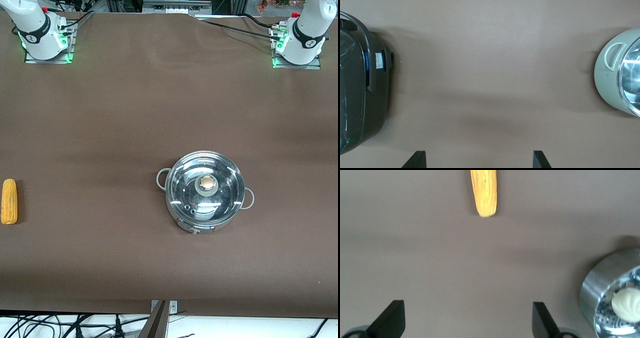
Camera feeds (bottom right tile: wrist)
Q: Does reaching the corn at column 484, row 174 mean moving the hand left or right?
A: Hmm, right.
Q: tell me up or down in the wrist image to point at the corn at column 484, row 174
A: Up, as the camera sees it.
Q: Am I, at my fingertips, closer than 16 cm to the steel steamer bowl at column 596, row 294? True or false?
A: False.
